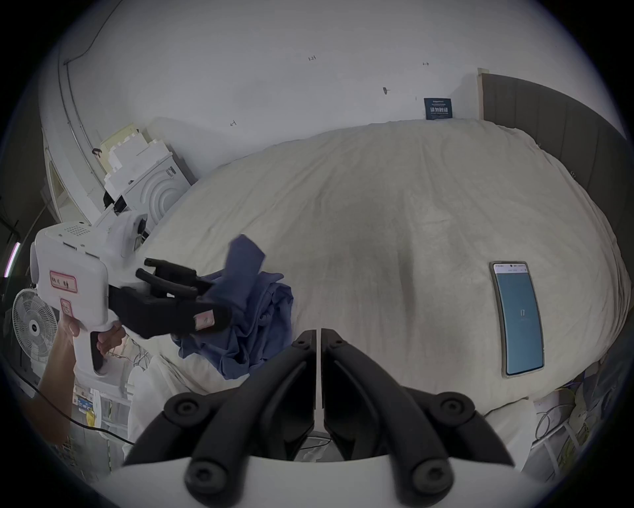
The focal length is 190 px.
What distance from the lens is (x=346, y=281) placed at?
0.268 meters

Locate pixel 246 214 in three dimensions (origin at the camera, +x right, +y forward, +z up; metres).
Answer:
(-0.195, 0.491, 0.111)

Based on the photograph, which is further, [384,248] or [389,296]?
[384,248]

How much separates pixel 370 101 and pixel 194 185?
1266 mm

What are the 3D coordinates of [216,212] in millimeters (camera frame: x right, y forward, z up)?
(-349, 584, 145)

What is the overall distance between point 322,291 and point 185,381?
319 mm

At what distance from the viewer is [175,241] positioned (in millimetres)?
577

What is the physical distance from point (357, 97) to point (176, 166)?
1415mm

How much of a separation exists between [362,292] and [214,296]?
0.617 feet

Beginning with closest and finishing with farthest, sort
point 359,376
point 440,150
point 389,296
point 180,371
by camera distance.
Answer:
point 359,376 → point 389,296 → point 180,371 → point 440,150

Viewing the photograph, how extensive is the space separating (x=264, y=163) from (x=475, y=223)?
839 mm

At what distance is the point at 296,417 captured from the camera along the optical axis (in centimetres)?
6.6

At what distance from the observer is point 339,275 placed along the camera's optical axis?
0.278m

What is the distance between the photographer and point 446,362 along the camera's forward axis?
15.7 cm

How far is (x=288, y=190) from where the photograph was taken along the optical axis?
1.635 ft

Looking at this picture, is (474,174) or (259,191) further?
(259,191)

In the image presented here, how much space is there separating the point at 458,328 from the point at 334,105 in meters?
1.162

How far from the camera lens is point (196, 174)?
134.4 cm

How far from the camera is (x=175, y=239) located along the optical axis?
589 millimetres

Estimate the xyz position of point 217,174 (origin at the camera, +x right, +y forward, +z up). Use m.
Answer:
(-0.638, 1.023, 0.511)

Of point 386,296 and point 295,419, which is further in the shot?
point 386,296

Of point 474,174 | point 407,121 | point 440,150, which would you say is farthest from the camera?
point 407,121

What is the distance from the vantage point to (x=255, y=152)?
1.052m
